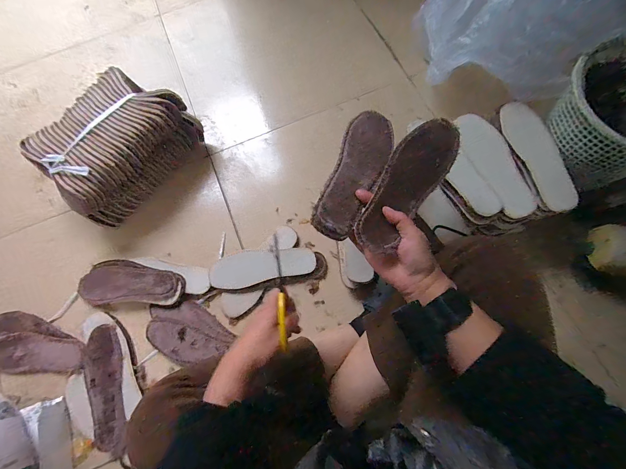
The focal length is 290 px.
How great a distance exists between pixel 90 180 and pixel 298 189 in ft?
1.52

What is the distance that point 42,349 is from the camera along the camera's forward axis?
0.67 metres

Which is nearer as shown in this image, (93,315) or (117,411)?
(117,411)

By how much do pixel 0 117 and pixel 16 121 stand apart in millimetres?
60

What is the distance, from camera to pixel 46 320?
2.294ft

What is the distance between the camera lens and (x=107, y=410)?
0.59 meters

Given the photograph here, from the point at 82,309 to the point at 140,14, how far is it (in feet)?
3.31

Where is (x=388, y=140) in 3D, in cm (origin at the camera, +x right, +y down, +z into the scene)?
(11.8, -14.8, 45.1)

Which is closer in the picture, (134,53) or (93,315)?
(93,315)

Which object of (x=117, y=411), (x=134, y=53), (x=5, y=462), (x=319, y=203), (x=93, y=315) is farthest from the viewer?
(x=134, y=53)

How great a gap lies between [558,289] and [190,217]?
0.89 metres

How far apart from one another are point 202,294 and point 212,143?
41.8 centimetres

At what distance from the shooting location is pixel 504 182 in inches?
22.70

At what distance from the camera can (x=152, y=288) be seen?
66.0 centimetres

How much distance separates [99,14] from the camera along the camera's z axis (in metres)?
1.03

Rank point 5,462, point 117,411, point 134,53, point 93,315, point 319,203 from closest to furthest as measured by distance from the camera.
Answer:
point 319,203 → point 5,462 → point 117,411 → point 93,315 → point 134,53

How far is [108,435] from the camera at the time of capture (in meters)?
0.58

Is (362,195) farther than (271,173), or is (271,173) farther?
(271,173)

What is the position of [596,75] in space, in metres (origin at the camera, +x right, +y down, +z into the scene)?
(0.583, -0.327, 0.591)

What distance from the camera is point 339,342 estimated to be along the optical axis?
543 mm

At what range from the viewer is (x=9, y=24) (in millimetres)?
1056

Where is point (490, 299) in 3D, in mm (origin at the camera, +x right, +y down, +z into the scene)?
(297, 109, 481)

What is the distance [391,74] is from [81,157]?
955 millimetres
